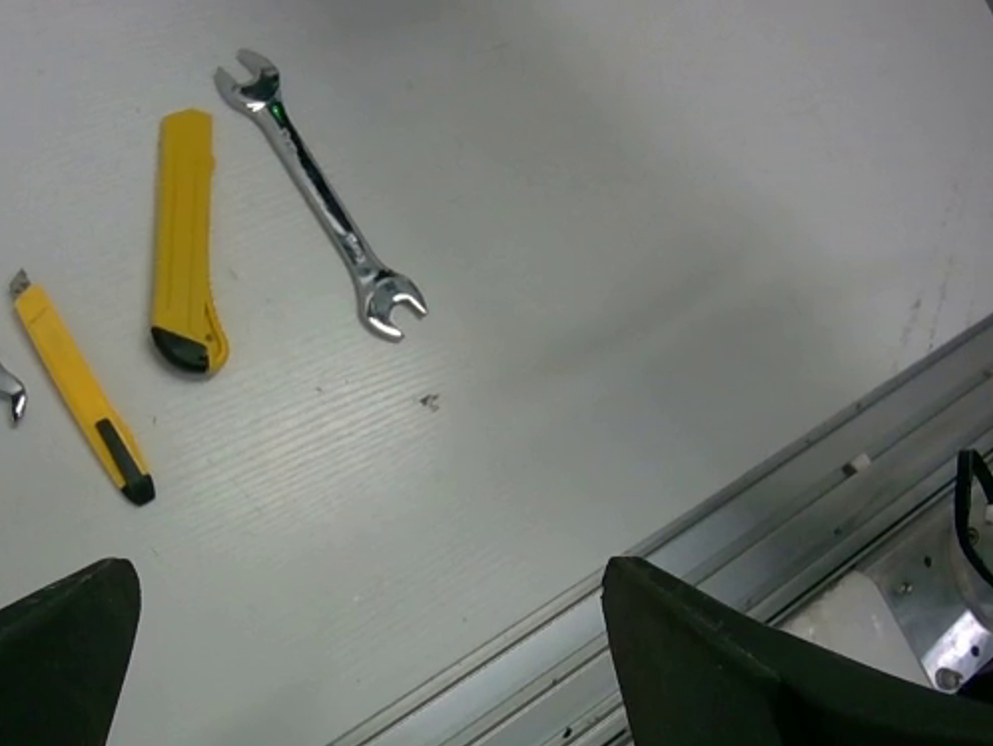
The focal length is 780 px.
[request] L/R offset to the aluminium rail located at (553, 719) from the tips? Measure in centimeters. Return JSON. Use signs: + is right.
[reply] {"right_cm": 8}
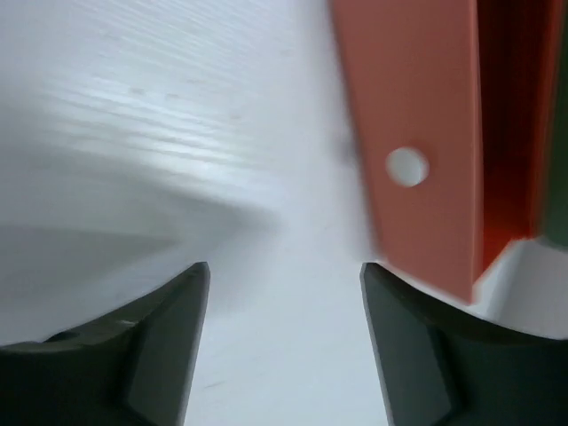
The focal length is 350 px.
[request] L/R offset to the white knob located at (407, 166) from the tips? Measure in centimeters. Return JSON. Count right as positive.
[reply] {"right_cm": 7}
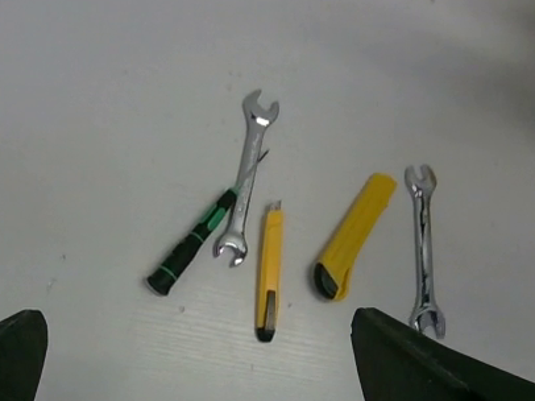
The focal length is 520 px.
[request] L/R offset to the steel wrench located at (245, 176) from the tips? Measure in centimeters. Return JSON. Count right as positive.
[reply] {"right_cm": 3}
